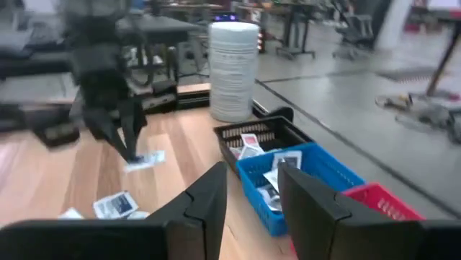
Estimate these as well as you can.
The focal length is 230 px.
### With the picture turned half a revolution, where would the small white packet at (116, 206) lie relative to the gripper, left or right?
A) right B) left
A)

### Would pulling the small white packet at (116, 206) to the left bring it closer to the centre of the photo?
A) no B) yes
A)

